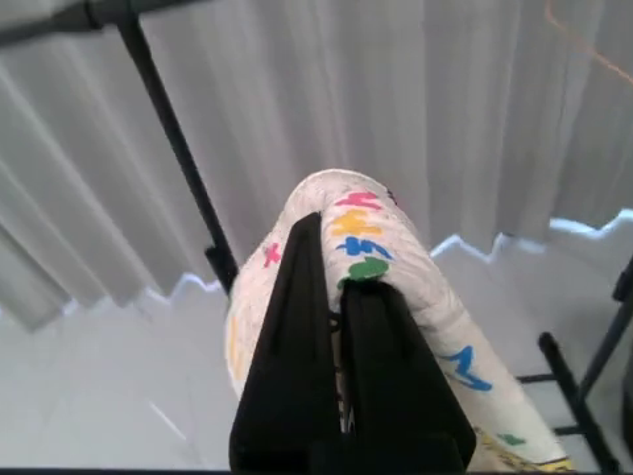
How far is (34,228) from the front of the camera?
1371 millimetres

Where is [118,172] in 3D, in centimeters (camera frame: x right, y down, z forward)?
(-62.1, -20.3, 130.6)

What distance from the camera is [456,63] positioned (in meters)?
1.13

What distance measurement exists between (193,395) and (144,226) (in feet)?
1.95

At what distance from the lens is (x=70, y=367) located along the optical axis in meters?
1.48

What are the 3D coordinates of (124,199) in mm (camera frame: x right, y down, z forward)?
(-631, -122, 1374)

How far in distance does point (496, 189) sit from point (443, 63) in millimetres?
457

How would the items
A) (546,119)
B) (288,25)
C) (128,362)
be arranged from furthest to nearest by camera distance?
(128,362)
(546,119)
(288,25)

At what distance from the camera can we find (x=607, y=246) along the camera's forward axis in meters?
1.50

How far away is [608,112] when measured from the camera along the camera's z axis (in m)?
1.23

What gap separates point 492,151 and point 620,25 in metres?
0.40

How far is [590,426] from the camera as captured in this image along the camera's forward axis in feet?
3.60

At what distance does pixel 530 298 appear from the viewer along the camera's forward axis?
1.41 meters

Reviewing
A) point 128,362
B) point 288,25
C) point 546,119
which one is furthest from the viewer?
point 128,362

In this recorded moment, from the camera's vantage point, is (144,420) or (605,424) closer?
(605,424)

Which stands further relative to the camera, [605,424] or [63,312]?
[63,312]

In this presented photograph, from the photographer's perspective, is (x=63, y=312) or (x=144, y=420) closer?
(x=144, y=420)

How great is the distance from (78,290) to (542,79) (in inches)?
66.29

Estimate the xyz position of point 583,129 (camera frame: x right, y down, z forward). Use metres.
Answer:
(0.756, -0.305, 1.261)

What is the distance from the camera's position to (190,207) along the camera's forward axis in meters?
1.42

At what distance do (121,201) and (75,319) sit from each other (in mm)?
596

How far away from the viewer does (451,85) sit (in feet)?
3.82

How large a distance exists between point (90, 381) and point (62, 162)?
750mm
